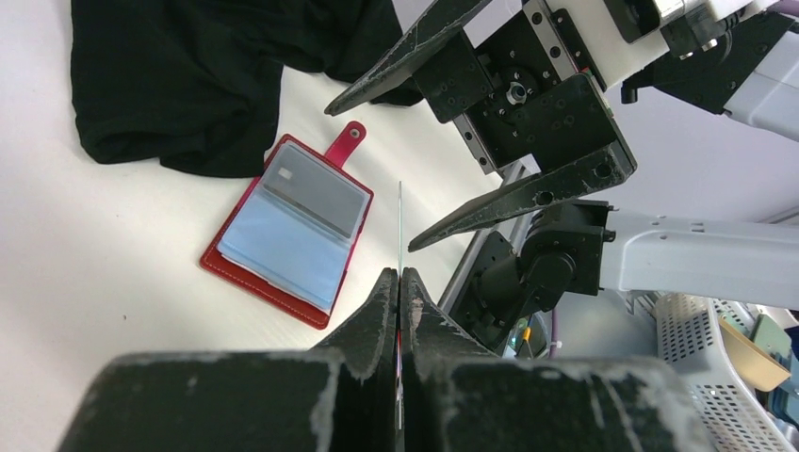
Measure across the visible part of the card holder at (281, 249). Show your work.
Physical size ≈ 9.8 cm
Edge pixels: (253, 181), (357, 236)
Apparent size = √((357 − 253)² + (236 − 181)²) = 118 px
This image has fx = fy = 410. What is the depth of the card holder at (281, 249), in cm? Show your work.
Distance from the camera = focal length × physical size / apparent size = 410 × 9.8 / 118 = 34.1 cm
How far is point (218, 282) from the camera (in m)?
0.281
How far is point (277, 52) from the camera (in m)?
0.411
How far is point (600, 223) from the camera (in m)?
0.354
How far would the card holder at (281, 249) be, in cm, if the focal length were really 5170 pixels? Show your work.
Distance from the camera = focal length × physical size / apparent size = 5170 × 9.8 / 118 = 429.4 cm
